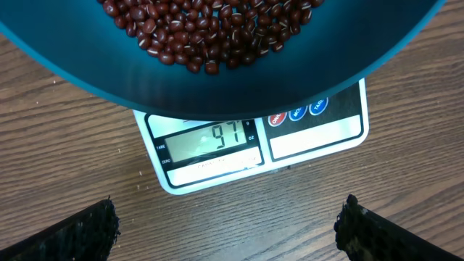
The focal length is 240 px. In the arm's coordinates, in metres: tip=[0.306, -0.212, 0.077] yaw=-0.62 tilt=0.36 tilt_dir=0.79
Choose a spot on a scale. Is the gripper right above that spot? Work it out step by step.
Scale: pixel (206, 153)
Going straight down, the gripper lands at: (225, 170)
Error right in the image ≈ -0.012 m
Error up in the image ≈ 0.012 m
Image right, in the arm's axes = (cos(yaw), sin(yaw)) = (cos(-0.62), sin(-0.62)) = (0.814, -0.581)
Image up, in the arm's axes = (-sin(yaw), cos(yaw)) = (0.581, 0.814)
Move = error right × image right + error up × image up = -0.012 × (0.814, -0.581) + 0.012 × (0.581, 0.814) = (-0.003, 0.017) m
Goal = tip + move = (0.306, -0.212) + (-0.003, 0.017) = (0.303, -0.195) m
Distance to move = √((-0.003)² + 0.017²) = 0.017 m
Lined up (within 0.02 m)? 0.017 < 0.02, so yes
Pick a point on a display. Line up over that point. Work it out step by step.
Display: pixel (214, 138)
Going straight down, the gripper lands at: (225, 170)
Error right in the image ≈ -0.006 m
Error up in the image ≈ 0.023 m
Image right, in the arm's axes = (cos(yaw), sin(yaw)) = (cos(-0.62), sin(-0.62)) = (0.814, -0.581)
Image up, in the arm's axes = (-sin(yaw), cos(yaw)) = (0.581, 0.814)
Move = error right × image right + error up × image up = -0.006 × (0.814, -0.581) + 0.023 × (0.581, 0.814) = (0.008, 0.022) m
Goal = tip + move = (0.306, -0.212) + (0.008, 0.022) = (0.314, -0.190) m
Distance to move = √(0.008² + 0.022²) = 0.023 m
Already lined up (within 0.02 m)? 0.023 ≥ 0.02, so no
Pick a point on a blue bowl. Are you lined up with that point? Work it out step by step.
Blue bowl: pixel (63, 31)
Going straight down, the gripper lands at: (225, 170)
Error right in the image ≈ -0.061 m
Error up in the image ≈ 0.070 m
Image right, in the arm's axes = (cos(yaw), sin(yaw)) = (cos(-0.62), sin(-0.62)) = (0.814, -0.581)
Image up, in the arm's axes = (-sin(yaw), cos(yaw)) = (0.581, 0.814)
Move = error right × image right + error up × image up = -0.061 × (0.814, -0.581) + 0.070 × (0.581, 0.814) = (-0.009, 0.092) m
Goal = tip + move = (0.306, -0.212) + (-0.009, 0.092) = (0.297, -0.120) m
Distance to move = √((-0.009)² + 0.092²) = 0.092 m
Lined up (within 0.02 m)? 0.092 ≥ 0.02, so no
